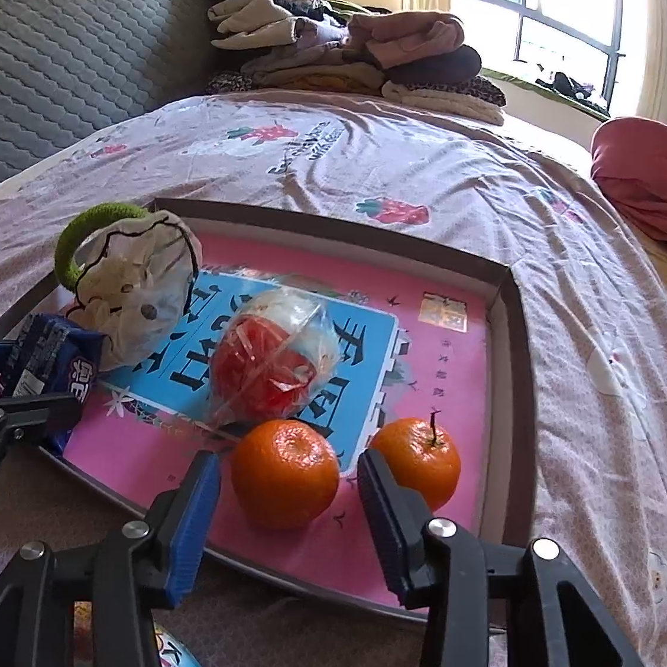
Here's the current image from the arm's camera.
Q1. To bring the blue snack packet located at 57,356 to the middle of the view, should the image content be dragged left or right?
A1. right

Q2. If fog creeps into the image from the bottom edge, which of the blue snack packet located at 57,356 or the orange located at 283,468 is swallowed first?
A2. the orange

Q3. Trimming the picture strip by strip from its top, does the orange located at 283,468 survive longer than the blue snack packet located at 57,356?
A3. yes

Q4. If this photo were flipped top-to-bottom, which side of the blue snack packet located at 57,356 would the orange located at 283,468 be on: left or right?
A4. right

